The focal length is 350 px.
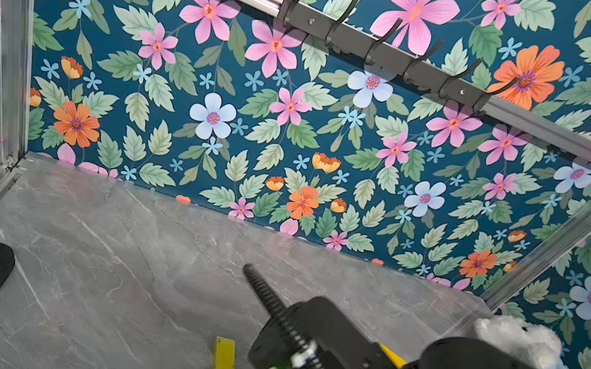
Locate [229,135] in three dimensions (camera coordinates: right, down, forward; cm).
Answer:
(-13.6, -9.0, 67.6)

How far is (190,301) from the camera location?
1.737 ft

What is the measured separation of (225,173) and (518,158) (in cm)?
59.3

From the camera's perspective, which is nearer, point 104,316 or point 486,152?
point 104,316

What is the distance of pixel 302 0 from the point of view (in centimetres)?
57.1

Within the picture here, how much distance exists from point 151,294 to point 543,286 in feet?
2.955

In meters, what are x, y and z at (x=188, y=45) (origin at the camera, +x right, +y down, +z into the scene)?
(-0.186, -0.222, 0.580)

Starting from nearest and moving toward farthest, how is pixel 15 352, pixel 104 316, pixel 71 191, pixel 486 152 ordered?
pixel 15 352, pixel 104 316, pixel 71 191, pixel 486 152

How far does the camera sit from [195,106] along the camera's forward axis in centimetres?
63.6

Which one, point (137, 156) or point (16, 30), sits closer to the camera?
point (16, 30)

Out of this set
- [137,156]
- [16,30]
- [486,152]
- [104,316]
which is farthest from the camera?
[486,152]

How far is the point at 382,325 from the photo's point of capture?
72.7 cm

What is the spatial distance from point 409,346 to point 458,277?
0.318 metres

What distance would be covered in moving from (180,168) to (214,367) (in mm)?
378

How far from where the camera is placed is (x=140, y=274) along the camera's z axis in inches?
20.50

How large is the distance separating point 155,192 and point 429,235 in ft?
2.079

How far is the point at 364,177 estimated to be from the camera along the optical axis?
77.4cm

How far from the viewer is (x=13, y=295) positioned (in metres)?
0.395

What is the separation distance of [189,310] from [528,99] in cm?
68.9

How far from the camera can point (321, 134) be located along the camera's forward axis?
2.318 feet

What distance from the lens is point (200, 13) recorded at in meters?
0.559

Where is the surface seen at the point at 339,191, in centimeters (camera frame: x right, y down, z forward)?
(8.5, 1.6, 78.1)

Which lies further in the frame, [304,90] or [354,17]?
[304,90]
